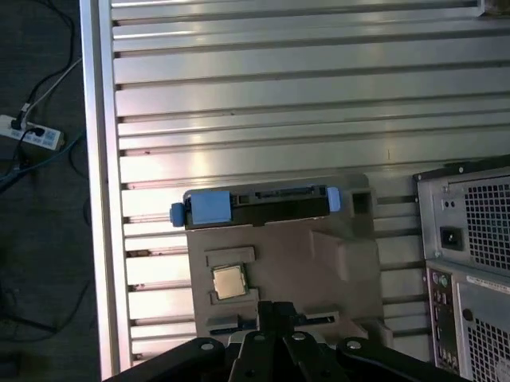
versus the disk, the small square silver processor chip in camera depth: farther
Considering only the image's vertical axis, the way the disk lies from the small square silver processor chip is up.
